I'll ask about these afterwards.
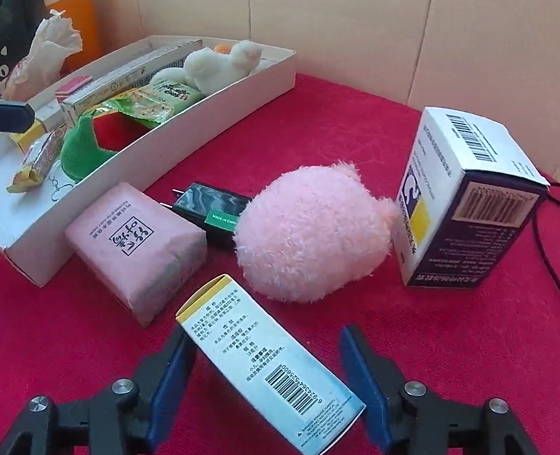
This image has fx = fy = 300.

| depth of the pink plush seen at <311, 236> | 0.12 metres |
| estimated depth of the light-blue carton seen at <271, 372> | 0.08 metres |
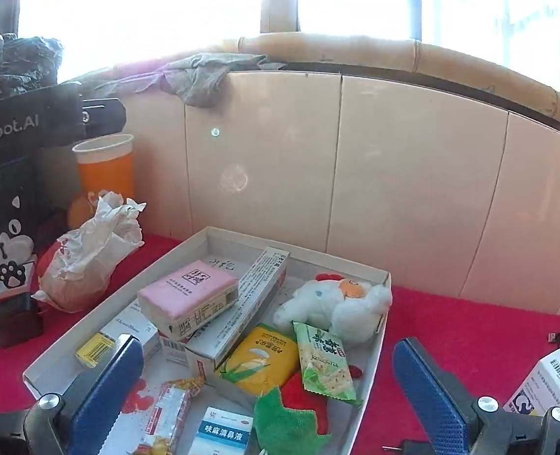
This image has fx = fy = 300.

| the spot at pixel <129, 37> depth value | 0.51 metres |
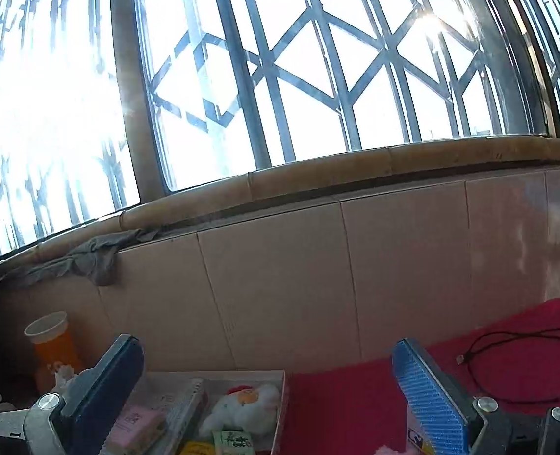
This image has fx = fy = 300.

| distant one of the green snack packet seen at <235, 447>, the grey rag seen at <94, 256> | the grey rag |
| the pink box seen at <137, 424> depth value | 0.26 metres |
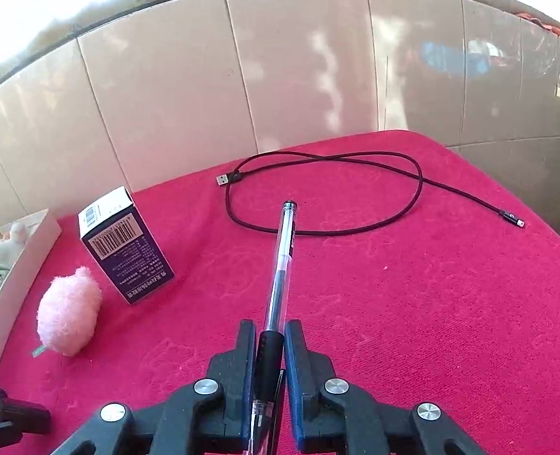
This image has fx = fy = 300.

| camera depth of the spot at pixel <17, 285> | 0.25 metres |
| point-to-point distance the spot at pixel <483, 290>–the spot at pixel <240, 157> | 0.35 metres |
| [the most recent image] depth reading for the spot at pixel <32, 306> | 0.25 metres |
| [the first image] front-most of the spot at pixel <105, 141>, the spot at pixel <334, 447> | the spot at pixel <334, 447> |
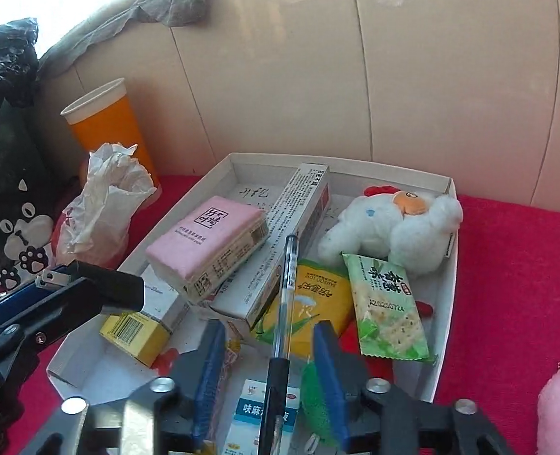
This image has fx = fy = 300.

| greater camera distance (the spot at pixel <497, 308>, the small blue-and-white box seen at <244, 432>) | the spot at pixel <497, 308> |
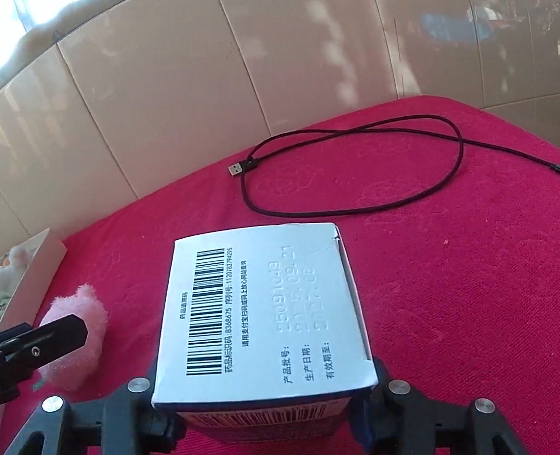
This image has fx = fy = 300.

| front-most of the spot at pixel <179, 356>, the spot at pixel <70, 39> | the spot at pixel <179, 356> |
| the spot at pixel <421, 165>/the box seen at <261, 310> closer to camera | the box seen at <261, 310> |
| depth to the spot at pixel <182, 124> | 0.35 metres |
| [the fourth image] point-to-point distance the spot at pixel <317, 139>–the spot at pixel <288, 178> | 0.12 metres |
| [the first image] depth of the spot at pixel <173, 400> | 0.08 metres |
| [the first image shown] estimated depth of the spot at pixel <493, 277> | 0.15 metres |
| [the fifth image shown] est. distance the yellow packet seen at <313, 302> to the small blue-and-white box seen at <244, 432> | 0.09 metres |
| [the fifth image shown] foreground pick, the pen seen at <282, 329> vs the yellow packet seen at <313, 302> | the pen |
